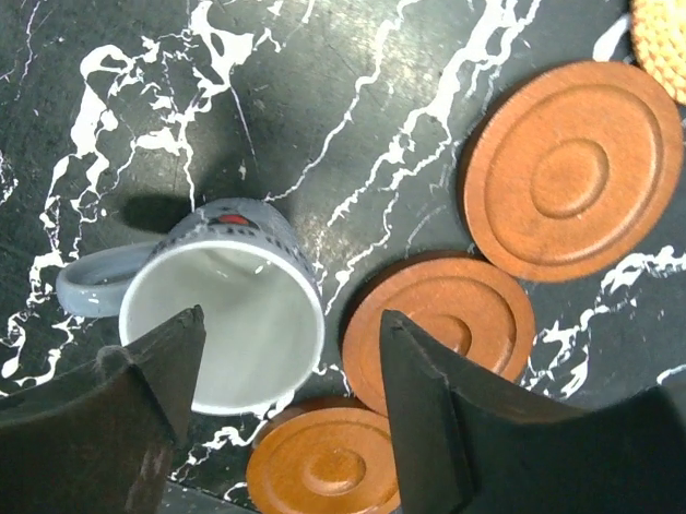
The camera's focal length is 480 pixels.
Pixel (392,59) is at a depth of 214 mm.
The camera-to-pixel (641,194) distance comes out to 248 mm.
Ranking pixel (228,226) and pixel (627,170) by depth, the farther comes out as pixel (627,170).
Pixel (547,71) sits 218 mm from the camera.
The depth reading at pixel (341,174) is 231 mm.
